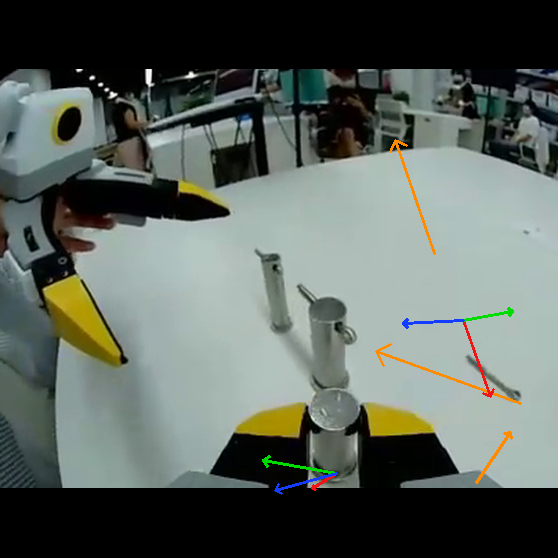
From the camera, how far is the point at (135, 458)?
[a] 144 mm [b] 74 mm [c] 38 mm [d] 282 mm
a
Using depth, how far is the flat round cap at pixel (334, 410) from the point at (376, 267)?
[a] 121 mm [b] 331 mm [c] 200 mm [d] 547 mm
c
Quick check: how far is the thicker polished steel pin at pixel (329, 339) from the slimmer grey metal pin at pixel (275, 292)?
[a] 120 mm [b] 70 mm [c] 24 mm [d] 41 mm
b
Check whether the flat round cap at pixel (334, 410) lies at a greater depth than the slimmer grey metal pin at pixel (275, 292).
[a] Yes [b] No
b
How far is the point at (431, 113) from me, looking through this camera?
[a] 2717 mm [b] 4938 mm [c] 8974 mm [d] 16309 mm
a
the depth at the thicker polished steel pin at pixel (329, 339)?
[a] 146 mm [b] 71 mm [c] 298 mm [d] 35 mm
a
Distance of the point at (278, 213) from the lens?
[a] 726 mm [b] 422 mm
b
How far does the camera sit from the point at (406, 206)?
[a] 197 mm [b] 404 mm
b
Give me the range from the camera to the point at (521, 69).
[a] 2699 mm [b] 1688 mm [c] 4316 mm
a
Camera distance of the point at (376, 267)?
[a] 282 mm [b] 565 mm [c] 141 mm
a
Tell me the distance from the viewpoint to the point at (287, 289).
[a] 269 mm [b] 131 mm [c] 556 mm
a
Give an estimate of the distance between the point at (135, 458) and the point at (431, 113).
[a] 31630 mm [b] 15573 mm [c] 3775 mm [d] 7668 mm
c
